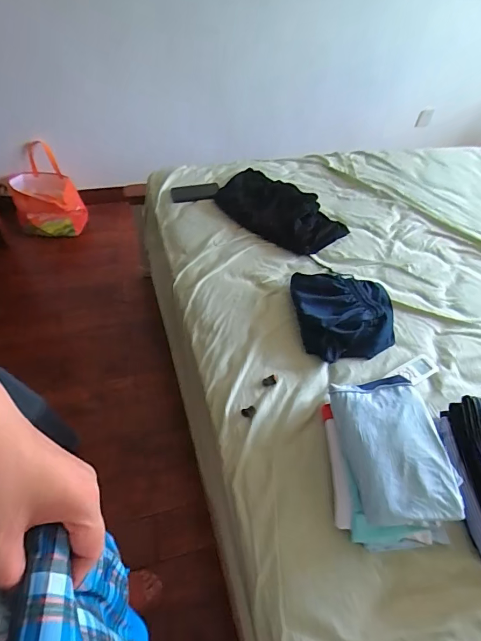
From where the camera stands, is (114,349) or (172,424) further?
(114,349)

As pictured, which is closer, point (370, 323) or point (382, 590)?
point (382, 590)

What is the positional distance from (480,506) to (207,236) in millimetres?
854

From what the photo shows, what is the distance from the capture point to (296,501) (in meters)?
0.69

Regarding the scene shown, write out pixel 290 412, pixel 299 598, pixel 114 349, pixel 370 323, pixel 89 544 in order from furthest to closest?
1. pixel 114 349
2. pixel 370 323
3. pixel 290 412
4. pixel 299 598
5. pixel 89 544

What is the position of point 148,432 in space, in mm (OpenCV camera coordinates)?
(-291, 353, 1252)

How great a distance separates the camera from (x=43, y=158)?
1.60m

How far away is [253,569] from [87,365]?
94.9 cm

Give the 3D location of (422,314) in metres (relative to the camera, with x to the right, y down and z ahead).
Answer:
(0.449, -0.015, 0.984)

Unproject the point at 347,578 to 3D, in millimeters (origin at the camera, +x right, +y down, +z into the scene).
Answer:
(168, 407, 627)

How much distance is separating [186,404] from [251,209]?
0.57 meters

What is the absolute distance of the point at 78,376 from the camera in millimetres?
1360

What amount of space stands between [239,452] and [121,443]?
2.044ft

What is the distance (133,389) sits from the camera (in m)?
1.32

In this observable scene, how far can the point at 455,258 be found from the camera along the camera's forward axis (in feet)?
3.66

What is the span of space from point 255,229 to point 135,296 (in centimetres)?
59.6

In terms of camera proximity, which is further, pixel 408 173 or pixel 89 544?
pixel 408 173

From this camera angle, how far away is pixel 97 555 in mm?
277

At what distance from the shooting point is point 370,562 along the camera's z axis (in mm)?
640

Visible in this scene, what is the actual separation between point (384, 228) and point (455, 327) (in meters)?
0.37

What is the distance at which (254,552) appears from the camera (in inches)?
25.86

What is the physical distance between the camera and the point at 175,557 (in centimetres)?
104.3

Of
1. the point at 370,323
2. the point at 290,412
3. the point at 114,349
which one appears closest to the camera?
the point at 290,412
